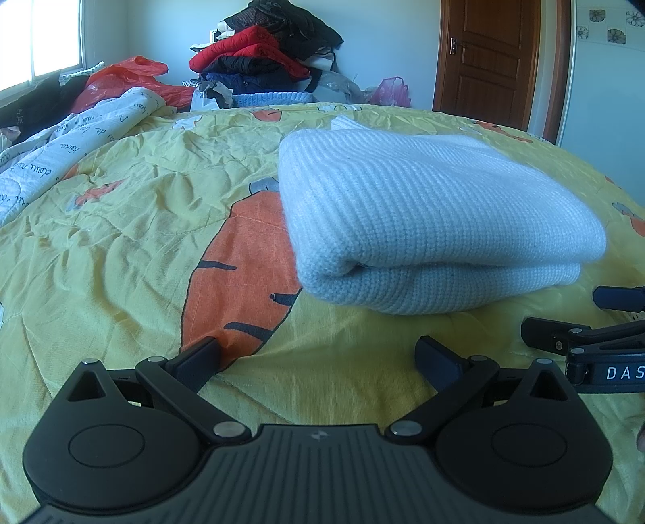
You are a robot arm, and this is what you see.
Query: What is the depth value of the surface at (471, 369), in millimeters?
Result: about 85 mm
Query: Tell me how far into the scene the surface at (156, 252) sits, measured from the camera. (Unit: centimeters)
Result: about 19.9 cm
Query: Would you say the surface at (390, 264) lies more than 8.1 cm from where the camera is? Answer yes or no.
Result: yes
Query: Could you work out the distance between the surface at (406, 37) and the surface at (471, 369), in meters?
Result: about 2.456 m
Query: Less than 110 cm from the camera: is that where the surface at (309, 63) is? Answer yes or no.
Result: no
